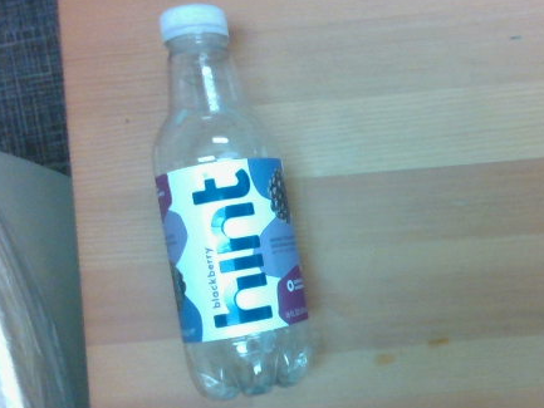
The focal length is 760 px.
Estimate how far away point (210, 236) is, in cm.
37.0
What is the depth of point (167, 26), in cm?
38.3
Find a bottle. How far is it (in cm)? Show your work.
Location: (226, 215)
Edge pixels: (189, 5), (257, 392)
Span in pixels = √((257 − 189)² + (392 − 5)²) = 393 px
Real span ≈ 19.6 cm
Distance from the camera = focal length × real span ÷ span in pixels = 760 × 19.6 ÷ 393 = 37.9 cm
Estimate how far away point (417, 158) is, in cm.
42.4
